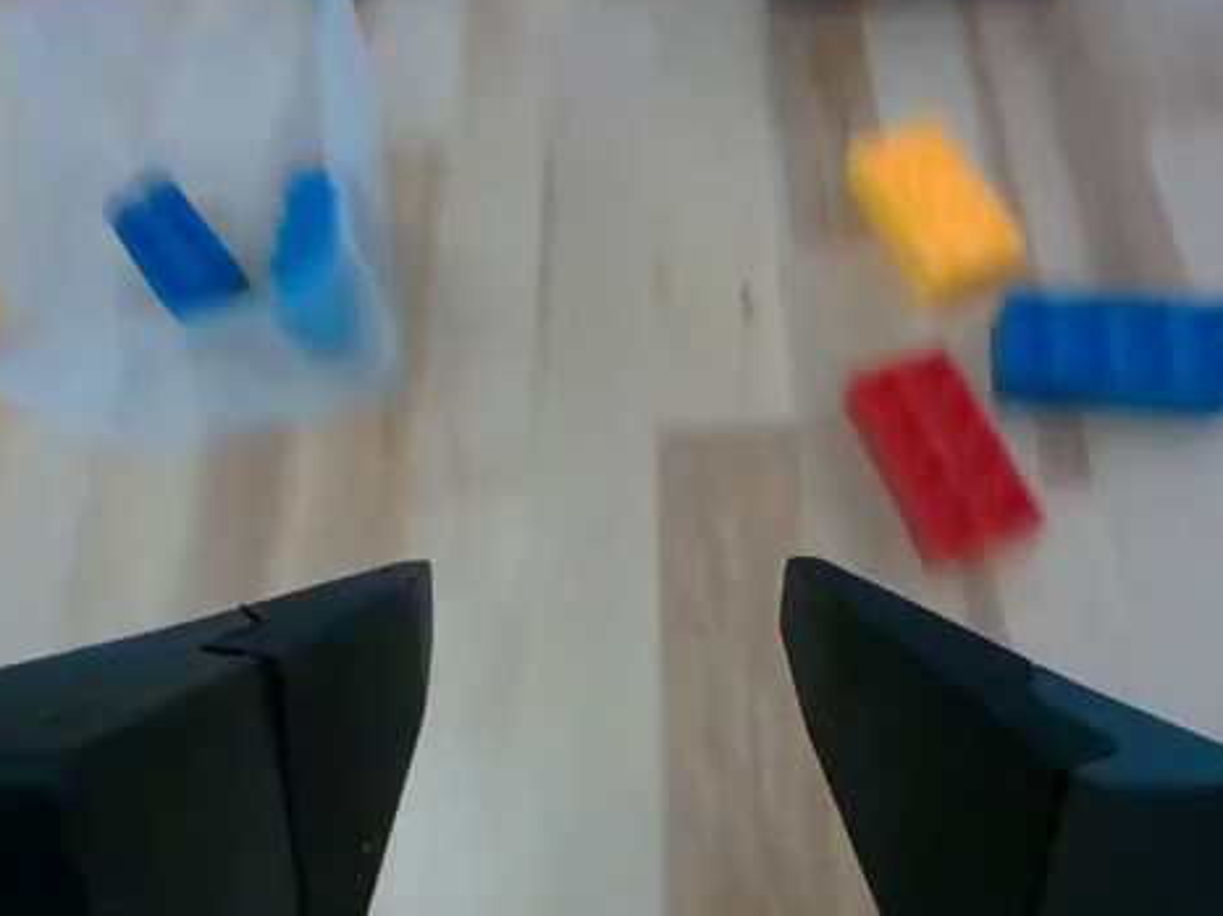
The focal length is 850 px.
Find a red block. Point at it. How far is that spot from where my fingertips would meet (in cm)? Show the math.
Where the fingertips would meet: at (609, 600), depth ≈ 11.0 cm
Red block: at (969, 507), depth ≈ 24.8 cm
Forward = object depth − fingertip depth = 24.8 − 11.0 = 13.8 cm
Right of the fingertips ≈ 11.8 cm
Down from the fingertips ≈ -0.3 cm
Straight-line distance = √(forward² + right² + down²) = √(13.8² + 11.8² + (-0.3)²) = 18.2 cm
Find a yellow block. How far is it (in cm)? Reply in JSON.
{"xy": [938, 216], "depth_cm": 28.9}
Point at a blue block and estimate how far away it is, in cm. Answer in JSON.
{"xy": [1095, 350], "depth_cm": 26.2}
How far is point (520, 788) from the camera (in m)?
0.259
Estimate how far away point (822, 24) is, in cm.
36.4
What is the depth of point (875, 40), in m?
0.354
